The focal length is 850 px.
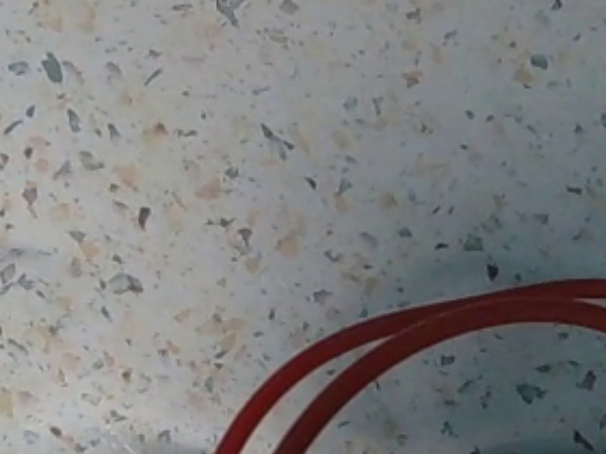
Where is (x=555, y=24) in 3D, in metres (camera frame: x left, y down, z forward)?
(-0.041, -0.033, 0.138)

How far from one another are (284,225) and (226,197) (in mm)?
11

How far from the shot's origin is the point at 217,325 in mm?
146

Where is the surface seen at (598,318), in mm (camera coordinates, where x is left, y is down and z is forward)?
(-48, 15, 133)

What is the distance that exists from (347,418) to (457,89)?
0.058m

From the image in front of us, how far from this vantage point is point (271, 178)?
14.5cm

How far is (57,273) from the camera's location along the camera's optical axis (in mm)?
151

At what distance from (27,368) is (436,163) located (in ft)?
0.258

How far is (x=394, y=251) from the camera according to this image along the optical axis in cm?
14.1

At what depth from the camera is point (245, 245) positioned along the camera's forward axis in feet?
0.477

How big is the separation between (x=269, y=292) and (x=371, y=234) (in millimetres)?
20

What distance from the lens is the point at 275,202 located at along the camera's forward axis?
14.5 centimetres

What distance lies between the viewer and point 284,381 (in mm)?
143

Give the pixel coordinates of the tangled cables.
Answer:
(533, 301)

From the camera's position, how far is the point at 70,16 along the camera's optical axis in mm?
152
